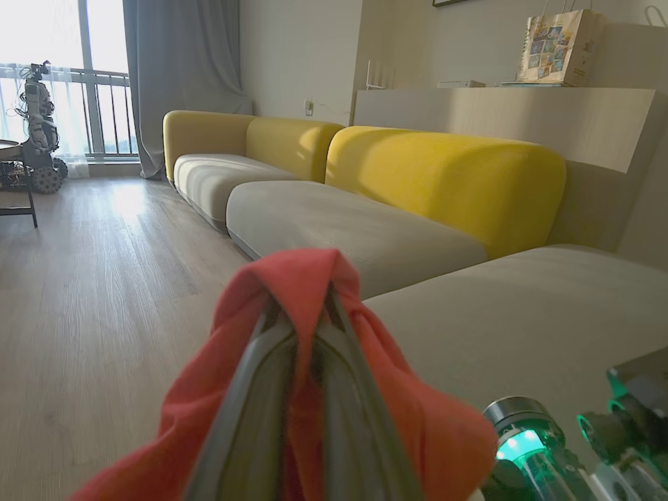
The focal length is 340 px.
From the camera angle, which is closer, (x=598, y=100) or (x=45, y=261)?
(x=598, y=100)

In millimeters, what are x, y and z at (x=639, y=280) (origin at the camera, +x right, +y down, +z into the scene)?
(771, 75, 887)

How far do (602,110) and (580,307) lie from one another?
84.0 cm

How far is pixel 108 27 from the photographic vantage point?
2.920m

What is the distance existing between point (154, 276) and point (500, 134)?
1564 mm

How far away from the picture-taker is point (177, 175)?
2.532 m

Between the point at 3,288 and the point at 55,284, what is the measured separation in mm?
174

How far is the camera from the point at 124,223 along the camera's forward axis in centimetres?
197.6

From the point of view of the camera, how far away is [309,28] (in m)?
2.433

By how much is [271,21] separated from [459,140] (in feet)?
8.075

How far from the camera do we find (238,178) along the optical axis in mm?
1808

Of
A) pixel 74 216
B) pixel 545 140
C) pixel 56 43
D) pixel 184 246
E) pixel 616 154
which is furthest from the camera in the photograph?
pixel 56 43

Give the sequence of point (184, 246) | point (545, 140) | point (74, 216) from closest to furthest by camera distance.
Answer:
point (545, 140), point (184, 246), point (74, 216)

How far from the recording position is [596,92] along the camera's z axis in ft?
3.781

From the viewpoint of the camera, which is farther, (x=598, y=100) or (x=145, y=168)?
(x=145, y=168)

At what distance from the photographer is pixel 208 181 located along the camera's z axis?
1.898 m

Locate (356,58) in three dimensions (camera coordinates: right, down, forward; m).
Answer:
(0.136, -1.179, 2.067)

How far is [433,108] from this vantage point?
166.8 cm

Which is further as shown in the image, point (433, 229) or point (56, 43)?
point (56, 43)

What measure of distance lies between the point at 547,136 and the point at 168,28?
3328 mm

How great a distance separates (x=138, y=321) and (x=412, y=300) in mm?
928

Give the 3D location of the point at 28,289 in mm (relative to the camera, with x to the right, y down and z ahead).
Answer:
(-1167, 150, 1207)

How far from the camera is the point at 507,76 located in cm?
162.3
